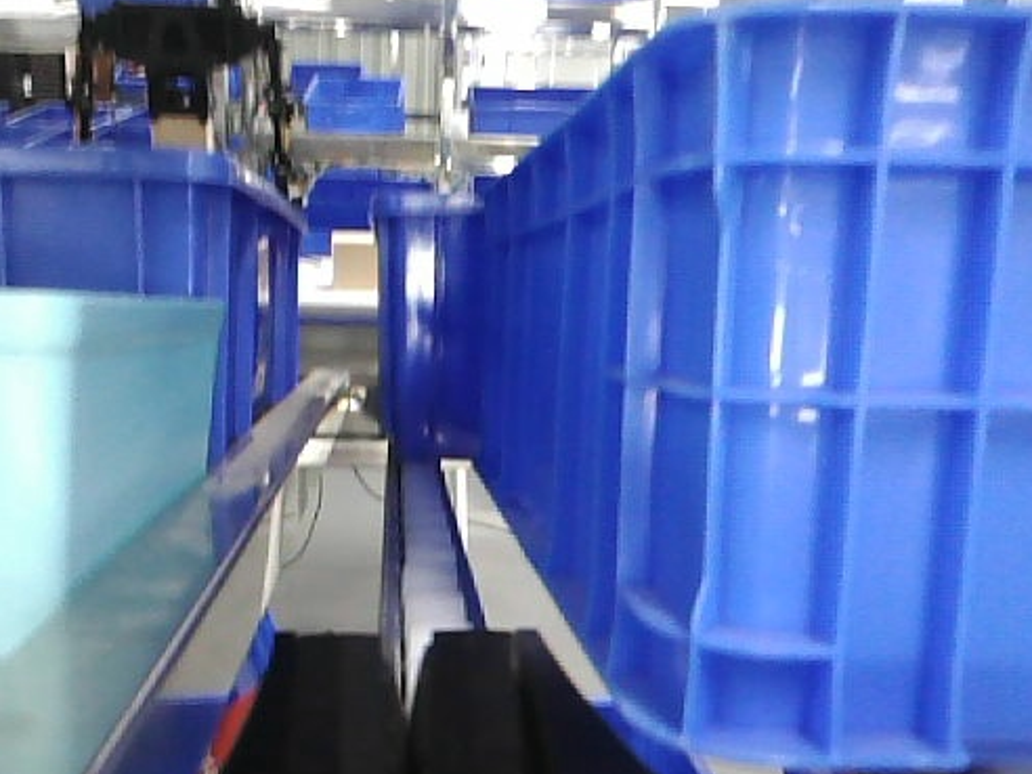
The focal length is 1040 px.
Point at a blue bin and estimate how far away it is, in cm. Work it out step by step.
Pixel: (823, 391)
Opposite edges: (776, 5), (776, 762)
Apparent size = 762 - 5 = 757 px
Physical size ~ 16.7 cm
Distance from the camera = focal length * physical size / apparent size = 1040 * 16.7 / 757 = 22.9 cm
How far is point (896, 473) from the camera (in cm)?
23.1
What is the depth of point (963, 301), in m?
0.224
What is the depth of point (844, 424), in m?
0.229
